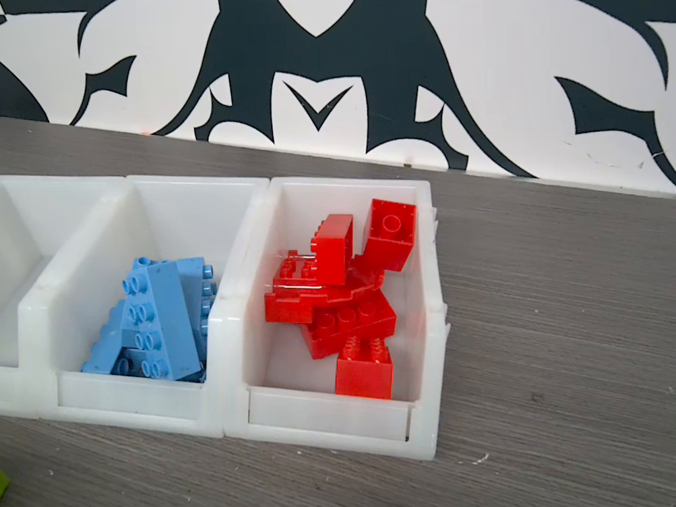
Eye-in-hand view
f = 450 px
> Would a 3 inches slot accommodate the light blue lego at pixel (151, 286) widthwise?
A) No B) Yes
B)
